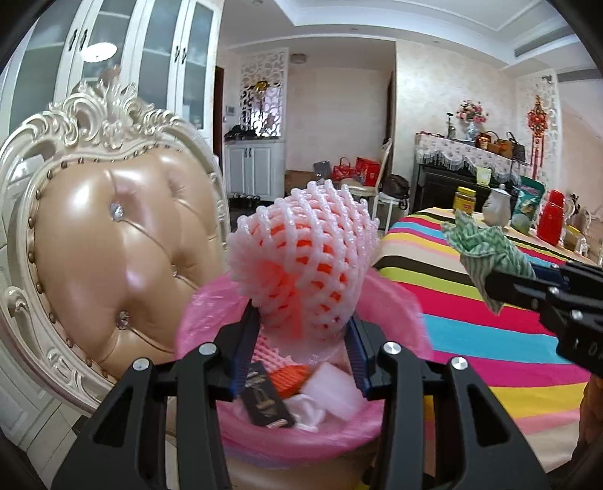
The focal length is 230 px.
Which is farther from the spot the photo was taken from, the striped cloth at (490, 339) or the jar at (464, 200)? The jar
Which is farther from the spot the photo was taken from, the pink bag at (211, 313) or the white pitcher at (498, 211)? The white pitcher
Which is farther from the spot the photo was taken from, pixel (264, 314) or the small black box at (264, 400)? The small black box at (264, 400)
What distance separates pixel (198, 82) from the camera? About 121.2 cm
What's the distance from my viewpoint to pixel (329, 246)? About 8.8 cm
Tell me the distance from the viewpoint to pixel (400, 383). About 5.9 cm
